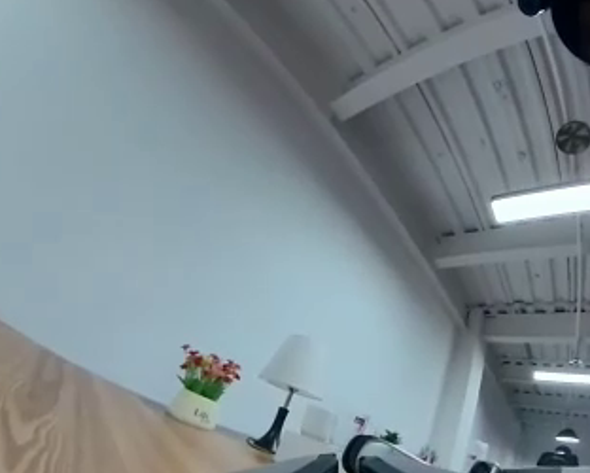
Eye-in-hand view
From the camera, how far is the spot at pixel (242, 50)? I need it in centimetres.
It's roughly 176.4 centimetres from the lens.
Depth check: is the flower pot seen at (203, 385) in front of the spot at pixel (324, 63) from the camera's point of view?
Yes
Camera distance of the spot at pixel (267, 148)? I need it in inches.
Maybe 67.2 inches.
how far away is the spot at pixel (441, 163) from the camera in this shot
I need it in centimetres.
It's 212.4 centimetres away.
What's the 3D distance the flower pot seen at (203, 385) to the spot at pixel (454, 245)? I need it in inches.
Somewhere around 99.0 inches.
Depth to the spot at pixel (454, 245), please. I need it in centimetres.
244.0 centimetres.
